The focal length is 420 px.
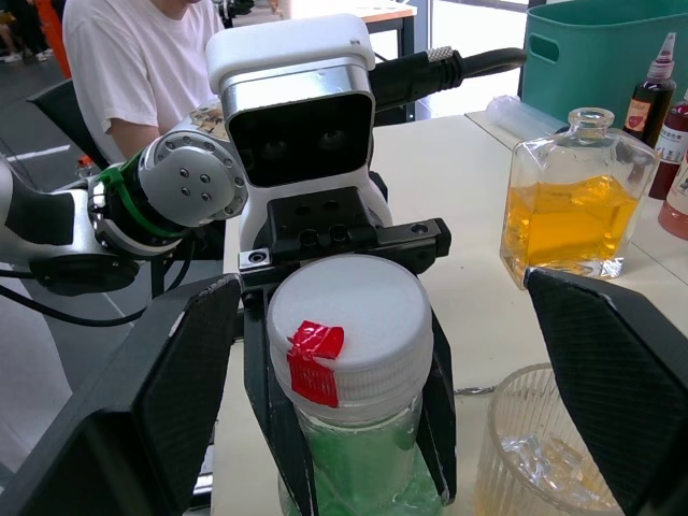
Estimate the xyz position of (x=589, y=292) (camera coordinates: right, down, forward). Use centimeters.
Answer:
(4.5, 0.7, 7.7)

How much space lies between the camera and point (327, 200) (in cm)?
14.7

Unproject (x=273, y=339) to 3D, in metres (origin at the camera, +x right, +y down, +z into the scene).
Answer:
(-0.016, 0.018, 0.093)

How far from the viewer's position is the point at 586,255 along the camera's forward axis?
353 mm

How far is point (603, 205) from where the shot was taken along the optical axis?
32.6 centimetres

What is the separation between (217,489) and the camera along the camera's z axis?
0.819 ft

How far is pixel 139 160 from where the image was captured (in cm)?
25.8

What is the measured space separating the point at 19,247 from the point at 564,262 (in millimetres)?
399

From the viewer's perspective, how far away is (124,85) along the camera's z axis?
0.839 metres

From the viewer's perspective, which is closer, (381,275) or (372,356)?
(372,356)

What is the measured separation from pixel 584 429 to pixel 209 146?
22.6 centimetres

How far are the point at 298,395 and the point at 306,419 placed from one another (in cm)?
1.1

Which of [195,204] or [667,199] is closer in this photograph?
[195,204]

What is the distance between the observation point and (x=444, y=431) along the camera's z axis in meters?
0.127

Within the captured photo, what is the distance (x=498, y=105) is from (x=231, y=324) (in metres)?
0.674

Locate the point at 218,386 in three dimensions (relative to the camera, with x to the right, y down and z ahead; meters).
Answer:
(-0.024, 0.025, 0.081)

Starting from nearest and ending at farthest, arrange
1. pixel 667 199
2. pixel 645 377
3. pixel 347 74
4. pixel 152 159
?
pixel 645 377 < pixel 347 74 < pixel 152 159 < pixel 667 199

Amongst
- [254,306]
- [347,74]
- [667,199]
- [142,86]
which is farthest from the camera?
[142,86]

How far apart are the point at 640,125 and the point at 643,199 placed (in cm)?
22.1

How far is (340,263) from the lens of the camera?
0.111 metres

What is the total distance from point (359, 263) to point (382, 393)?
0.112 ft

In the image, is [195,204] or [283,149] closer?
[283,149]

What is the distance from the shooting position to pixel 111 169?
10.62 inches
